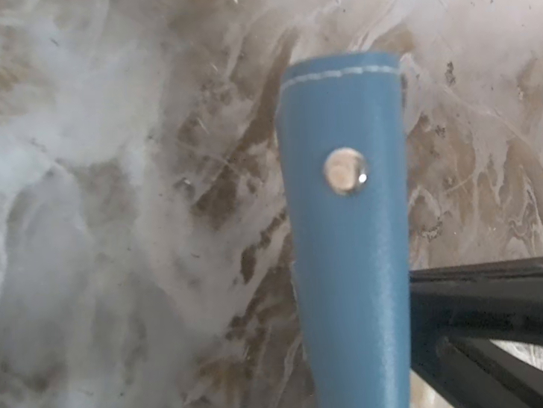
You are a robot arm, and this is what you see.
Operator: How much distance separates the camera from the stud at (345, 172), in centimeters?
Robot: 7.3 cm.
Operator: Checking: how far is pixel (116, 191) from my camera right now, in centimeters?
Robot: 13.7 cm.
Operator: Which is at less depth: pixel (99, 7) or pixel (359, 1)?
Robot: Pixel (99, 7).
